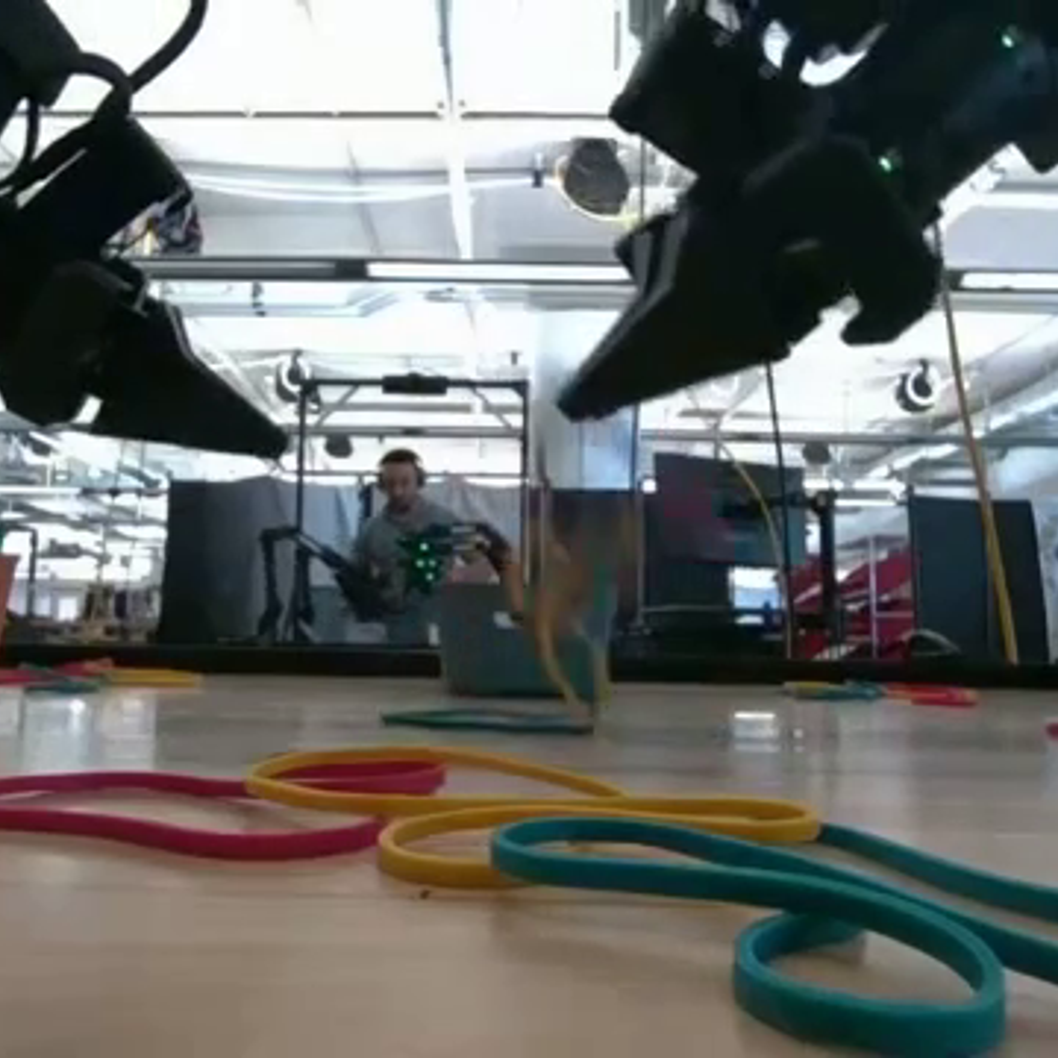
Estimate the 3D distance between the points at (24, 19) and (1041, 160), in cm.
39.1
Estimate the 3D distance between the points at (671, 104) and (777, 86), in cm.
3.5
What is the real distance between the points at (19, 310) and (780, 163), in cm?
23.5
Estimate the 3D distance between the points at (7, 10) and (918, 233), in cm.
33.3
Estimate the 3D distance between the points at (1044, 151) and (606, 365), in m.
0.188
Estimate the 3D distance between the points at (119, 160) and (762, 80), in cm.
23.5
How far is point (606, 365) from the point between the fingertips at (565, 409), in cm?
2.4
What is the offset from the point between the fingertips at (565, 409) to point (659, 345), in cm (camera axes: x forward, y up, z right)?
-1.7, 2.1, 3.2
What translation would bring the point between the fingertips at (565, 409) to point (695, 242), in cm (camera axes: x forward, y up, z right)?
-3.6, 5.1, 4.0
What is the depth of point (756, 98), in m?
0.315
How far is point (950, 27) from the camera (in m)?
0.329
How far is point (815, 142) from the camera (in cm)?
26.0
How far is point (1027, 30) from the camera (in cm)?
32.5
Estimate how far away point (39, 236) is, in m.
0.359
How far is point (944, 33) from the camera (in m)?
0.329
